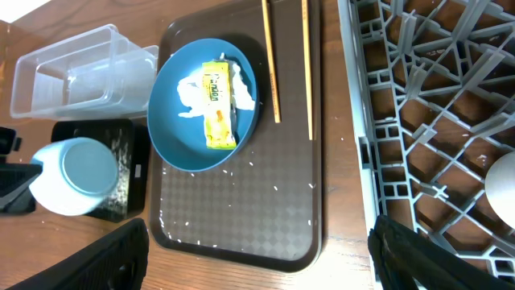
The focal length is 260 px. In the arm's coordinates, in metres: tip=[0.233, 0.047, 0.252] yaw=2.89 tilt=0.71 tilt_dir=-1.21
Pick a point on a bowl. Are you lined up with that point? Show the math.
Bowl: pixel (178, 136)
Going straight down, the gripper lands at: (348, 198)
Offset right in the picture ≈ -0.265 m
Offset up in the picture ≈ 0.093 m
Picture right, in the arm's axes = (cos(yaw), sin(yaw)) = (cos(2.89), sin(2.89)) = (-0.969, 0.249)
Picture up, in the arm's axes = (-sin(yaw), cos(yaw)) = (-0.249, -0.969)
Move = offset right × picture right + offset up × picture up = -0.265 × (-0.969, 0.249) + 0.093 × (-0.249, -0.969) = (0.234, -0.156) m
Target = tip + move = (0.233, 0.047) + (0.234, -0.156) = (0.467, -0.109) m
Distance to move = √(0.234² + (-0.156)²) = 0.281 m
Lined up (within 0.02 m)? 0.281 ≥ 0.02, so no
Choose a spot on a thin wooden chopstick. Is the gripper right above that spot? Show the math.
Thin wooden chopstick: pixel (272, 84)
Going straight down, the gripper lands at: (348, 198)
Offset right in the picture ≈ -0.098 m
Offset up in the picture ≈ 0.162 m
Picture right, in the arm's axes = (cos(yaw), sin(yaw)) = (cos(2.89), sin(2.89)) = (-0.969, 0.249)
Picture up, in the arm's axes = (-sin(yaw), cos(yaw)) = (-0.249, -0.969)
Move = offset right × picture right + offset up × picture up = -0.098 × (-0.969, 0.249) + 0.162 × (-0.249, -0.969) = (0.055, -0.181) m
Target = tip + move = (0.233, 0.047) + (0.055, -0.181) = (0.288, -0.134) m
Distance to move = √(0.055² + (-0.181)²) = 0.189 m
Lined up (within 0.02 m)? 0.189 ≥ 0.02, so no
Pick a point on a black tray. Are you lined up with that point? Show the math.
Black tray: pixel (224, 217)
Going straight down, the gripper lands at: (348, 198)
Offset right in the picture ≈ -0.183 m
Offset up in the picture ≈ -0.036 m
Picture right, in the arm's axes = (cos(yaw), sin(yaw)) = (cos(2.89), sin(2.89)) = (-0.969, 0.249)
Picture up, in the arm's axes = (-sin(yaw), cos(yaw)) = (-0.249, -0.969)
Move = offset right × picture right + offset up × picture up = -0.183 × (-0.969, 0.249) + (-0.036) × (-0.249, -0.969) = (0.186, -0.011) m
Target = tip + move = (0.233, 0.047) + (0.186, -0.011) = (0.419, 0.036) m
Distance to move = √(0.186² + (-0.011)²) = 0.186 m
Lined up (within 0.02 m)? 0.186 ≥ 0.02, so no
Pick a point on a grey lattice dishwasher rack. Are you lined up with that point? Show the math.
Grey lattice dishwasher rack: pixel (449, 59)
Going straight down, the gripper lands at: (348, 198)
Offset right in the picture ≈ 0.116 m
Offset up in the picture ≈ 0.157 m
Picture right, in the arm's axes = (cos(yaw), sin(yaw)) = (cos(2.89), sin(2.89)) = (-0.969, 0.249)
Picture up, in the arm's axes = (-sin(yaw), cos(yaw)) = (-0.249, -0.969)
Move = offset right × picture right + offset up × picture up = 0.116 × (-0.969, 0.249) + 0.157 × (-0.249, -0.969) = (-0.151, -0.123) m
Target = tip + move = (0.233, 0.047) + (-0.151, -0.123) = (0.082, -0.076) m
Distance to move = √((-0.151)² + (-0.123)²) = 0.195 m
Lined up (within 0.02 m)? 0.195 ≥ 0.02, so no
